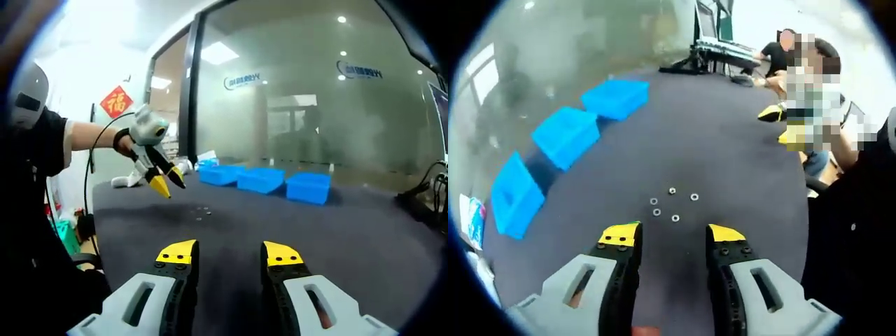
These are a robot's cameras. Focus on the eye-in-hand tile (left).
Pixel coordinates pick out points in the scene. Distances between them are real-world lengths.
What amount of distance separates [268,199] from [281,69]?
0.637 metres

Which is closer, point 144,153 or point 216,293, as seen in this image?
point 216,293

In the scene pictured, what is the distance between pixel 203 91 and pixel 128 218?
3.111ft

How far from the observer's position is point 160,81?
140.9 centimetres

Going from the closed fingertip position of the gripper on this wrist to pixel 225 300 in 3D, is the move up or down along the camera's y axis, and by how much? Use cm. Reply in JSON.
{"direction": "down", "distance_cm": 6.5}

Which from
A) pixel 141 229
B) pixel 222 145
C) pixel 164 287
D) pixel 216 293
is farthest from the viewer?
pixel 222 145

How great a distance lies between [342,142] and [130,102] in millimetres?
2049

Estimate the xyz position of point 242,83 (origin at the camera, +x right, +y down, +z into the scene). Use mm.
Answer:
(63, -504, 728)

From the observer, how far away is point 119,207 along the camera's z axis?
0.950ft

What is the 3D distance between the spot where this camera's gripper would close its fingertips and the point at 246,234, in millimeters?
106

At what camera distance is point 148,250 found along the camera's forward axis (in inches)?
6.49

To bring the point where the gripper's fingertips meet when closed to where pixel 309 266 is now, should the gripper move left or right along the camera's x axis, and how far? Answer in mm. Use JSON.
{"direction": "right", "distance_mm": 84}

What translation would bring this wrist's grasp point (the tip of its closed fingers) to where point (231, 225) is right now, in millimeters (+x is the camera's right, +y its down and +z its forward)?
(-9, 39, 125)

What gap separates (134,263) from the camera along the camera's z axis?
5.22 inches

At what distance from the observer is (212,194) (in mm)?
433

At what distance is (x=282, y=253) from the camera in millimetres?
85

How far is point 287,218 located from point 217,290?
8.14 inches

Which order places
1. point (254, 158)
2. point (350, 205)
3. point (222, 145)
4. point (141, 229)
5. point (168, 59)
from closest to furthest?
point (141, 229) < point (350, 205) < point (254, 158) < point (222, 145) < point (168, 59)

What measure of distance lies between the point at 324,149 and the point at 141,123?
2.127ft

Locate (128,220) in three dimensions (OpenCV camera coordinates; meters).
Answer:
(-0.211, 0.097, 0.242)

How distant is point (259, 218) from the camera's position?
11.06 inches

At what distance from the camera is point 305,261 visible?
5.72 inches

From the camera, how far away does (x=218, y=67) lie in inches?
31.81

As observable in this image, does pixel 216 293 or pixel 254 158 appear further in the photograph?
pixel 254 158

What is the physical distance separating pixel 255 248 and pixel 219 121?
2.646ft

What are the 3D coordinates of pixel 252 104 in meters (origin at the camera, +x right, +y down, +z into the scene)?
(0.114, -0.362, 0.714)

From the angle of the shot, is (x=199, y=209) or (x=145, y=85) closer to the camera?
(x=199, y=209)
